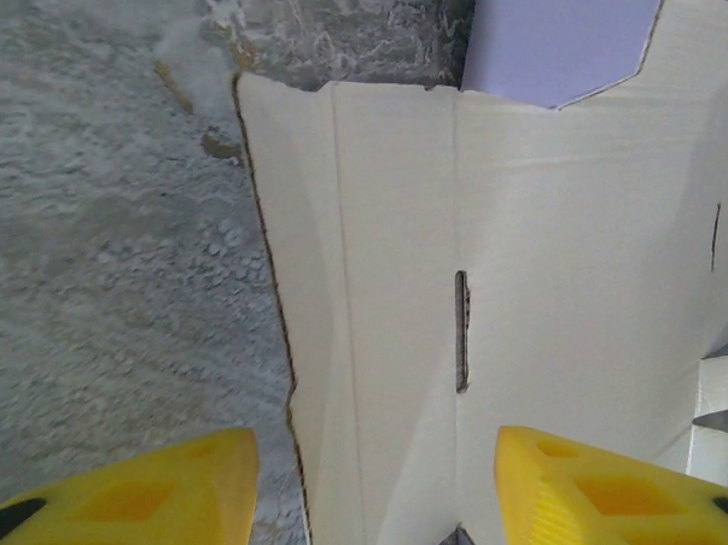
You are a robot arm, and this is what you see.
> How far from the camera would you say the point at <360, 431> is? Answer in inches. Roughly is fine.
Roughly 5 inches
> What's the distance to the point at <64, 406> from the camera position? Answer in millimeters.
Roughly 88 millimeters
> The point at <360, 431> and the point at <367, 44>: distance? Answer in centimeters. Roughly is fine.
Roughly 10 centimeters
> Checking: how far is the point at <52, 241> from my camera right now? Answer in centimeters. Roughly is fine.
Roughly 8 centimeters
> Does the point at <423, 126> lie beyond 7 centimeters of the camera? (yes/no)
Yes
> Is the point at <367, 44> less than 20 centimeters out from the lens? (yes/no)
Yes
